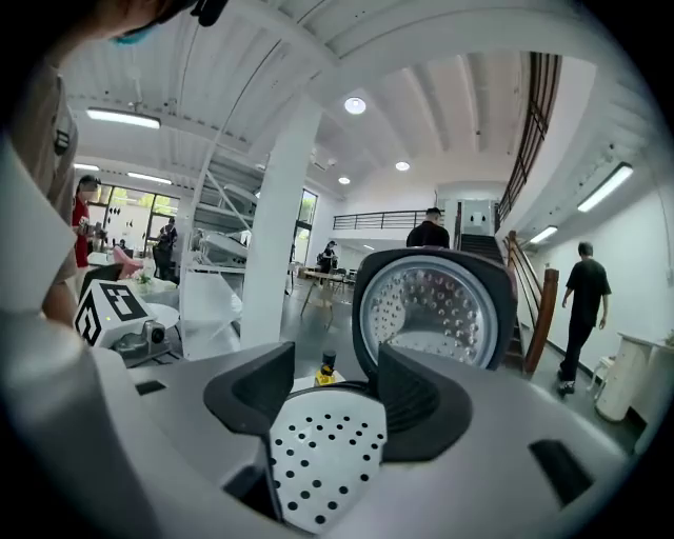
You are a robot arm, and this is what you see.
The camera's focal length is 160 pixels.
(1) Please identify which of the spot at pixel 333,145 and the spot at pixel 216,345 is nearest the camera.
[a] the spot at pixel 333,145 [b] the spot at pixel 216,345
Solution: [b]
(2) what's the real distance the spot at pixel 229,218 to the spot at pixel 252,164
[a] 91.8 centimetres [b] 49.4 centimetres
Solution: [b]
(3) Tell me how far into the scene the spot at pixel 458,334 sits, measured from the camera.
[a] 10.8 centimetres [b] 18.5 centimetres
Solution: [b]
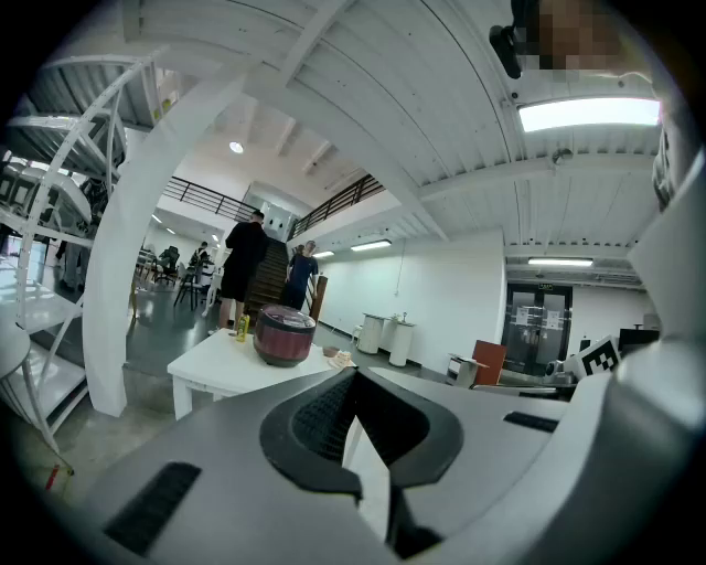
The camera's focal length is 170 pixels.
(4) Please identify which of the spot at pixel 341,322 and the spot at pixel 408,193 is nearest the camera.
[a] the spot at pixel 341,322 [b] the spot at pixel 408,193
Solution: [b]
(5) what's the real distance the spot at pixel 264,161 to the spot at pixel 338,363
[a] 1864.8 centimetres [b] 1222.7 centimetres [c] 2844.1 centimetres [d] 801.7 centimetres
Solution: [d]
(6) Tell me how far into the scene the spot at pixel 328,151 sits, measured from the camera.
[a] 150.7 centimetres [b] 279.5 centimetres [c] 518.4 centimetres [d] 81.3 centimetres
Solution: [c]
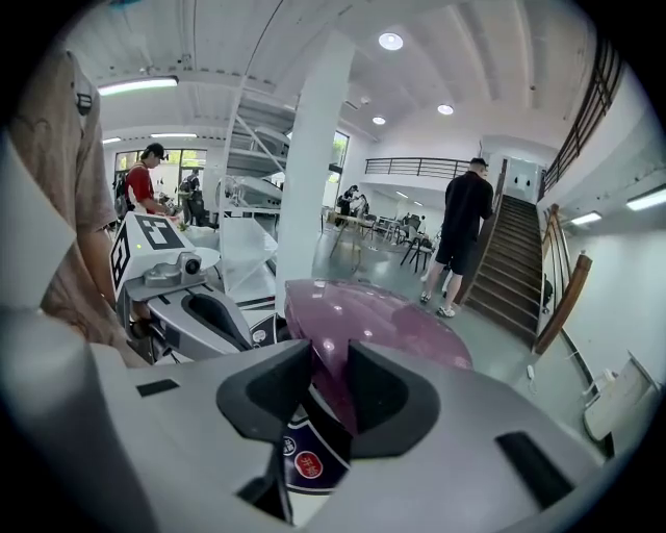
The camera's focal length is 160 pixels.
(7) Please identify which of the spot at pixel 213,157 and the spot at pixel 271,267 is nearest the camera.
[a] the spot at pixel 271,267 [b] the spot at pixel 213,157
Solution: [a]
(8) what's the real distance the spot at pixel 271,267 to the spot at pixel 292,165
[a] 239.0 centimetres [b] 146.4 centimetres
Solution: [b]
(9) Tell me how far into the scene the spot at pixel 292,165 sits, measured from the camera.
[a] 149.2 centimetres [b] 225.9 centimetres [c] 98.6 centimetres
Solution: [c]
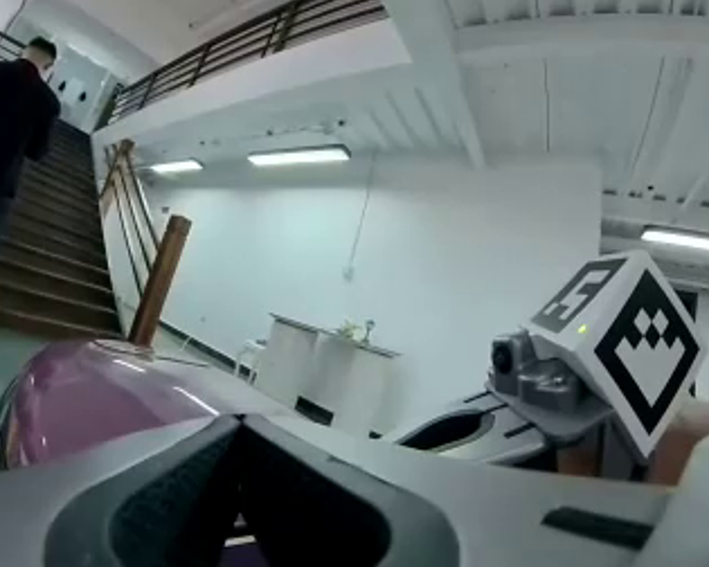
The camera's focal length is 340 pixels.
(10) Please identify which of the spot at pixel 514,68 and the spot at pixel 158,302 is nearest the camera.
[a] the spot at pixel 158,302 [b] the spot at pixel 514,68
Solution: [b]
(11) what's the real distance the spot at pixel 514,68 to the spot at pixel 178,178
[a] 460.9 centimetres [b] 235.1 centimetres
Solution: [a]
(12) Tell me how far into the scene the spot at pixel 28,214 sits, measured from the camera.
[a] 220.7 centimetres [b] 425.6 centimetres [c] 820.8 centimetres [d] 114.4 centimetres
Solution: [a]
